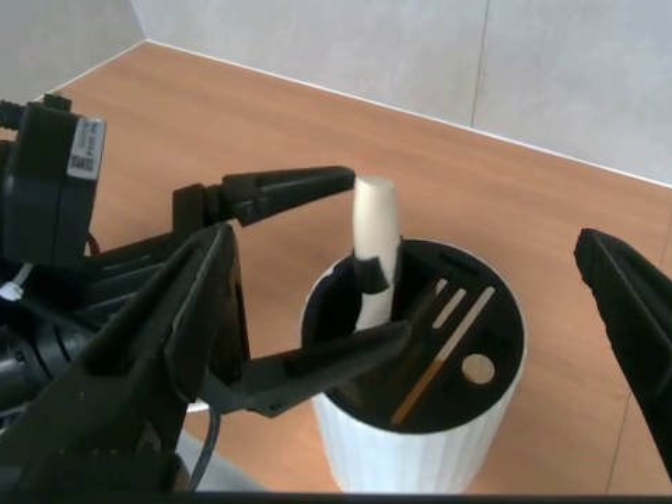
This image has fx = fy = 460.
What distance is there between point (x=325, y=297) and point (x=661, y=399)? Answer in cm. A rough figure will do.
24 cm

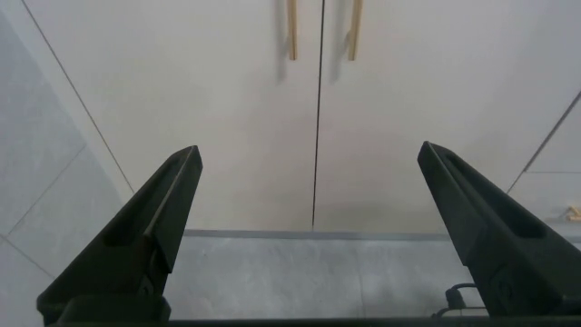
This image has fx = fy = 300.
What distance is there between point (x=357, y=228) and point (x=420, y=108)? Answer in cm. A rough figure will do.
36 cm

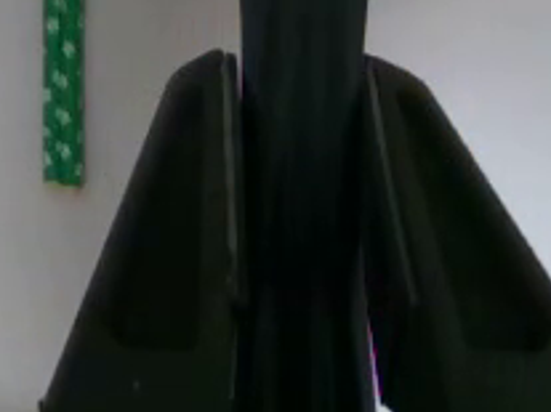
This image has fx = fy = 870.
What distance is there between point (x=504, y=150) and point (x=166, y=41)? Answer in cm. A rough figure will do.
13 cm

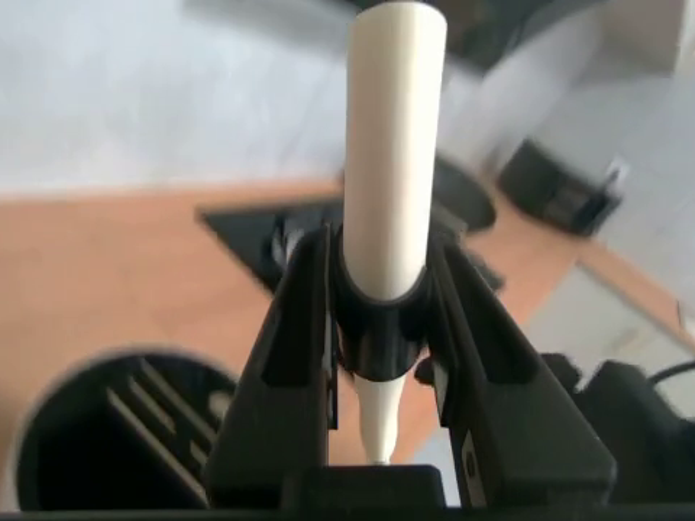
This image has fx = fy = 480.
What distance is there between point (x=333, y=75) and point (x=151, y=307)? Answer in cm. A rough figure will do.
54 cm

